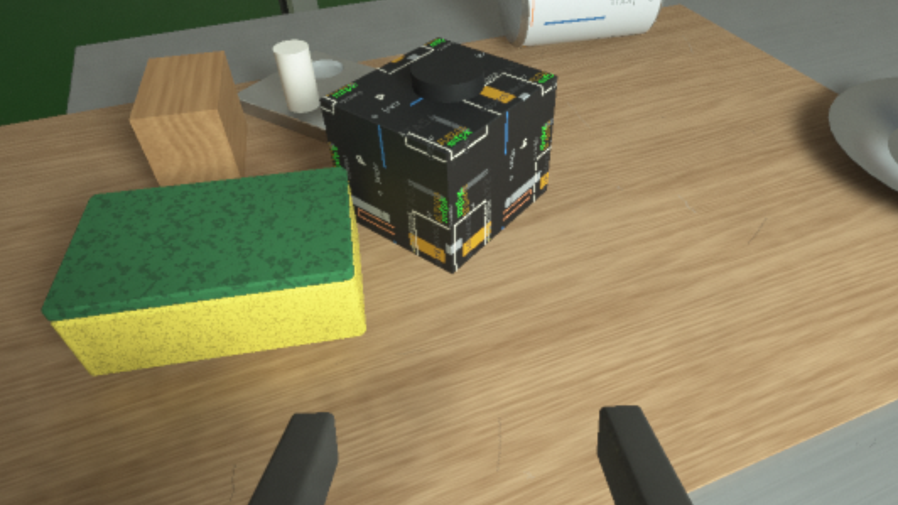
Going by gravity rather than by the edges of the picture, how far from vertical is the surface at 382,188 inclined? about 0 degrees
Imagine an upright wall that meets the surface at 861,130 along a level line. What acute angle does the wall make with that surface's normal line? about 15 degrees
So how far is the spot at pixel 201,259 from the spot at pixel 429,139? about 0.103m
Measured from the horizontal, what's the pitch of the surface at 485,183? about 90 degrees
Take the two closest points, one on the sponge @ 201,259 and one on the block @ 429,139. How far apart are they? about 0.005m
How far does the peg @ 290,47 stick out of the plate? about 0.038m
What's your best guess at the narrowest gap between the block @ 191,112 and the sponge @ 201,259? about 0.048m
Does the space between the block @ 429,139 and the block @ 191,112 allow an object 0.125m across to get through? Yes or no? no
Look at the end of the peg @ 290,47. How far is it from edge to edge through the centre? about 0.021m
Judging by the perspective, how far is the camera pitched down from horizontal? about 42 degrees
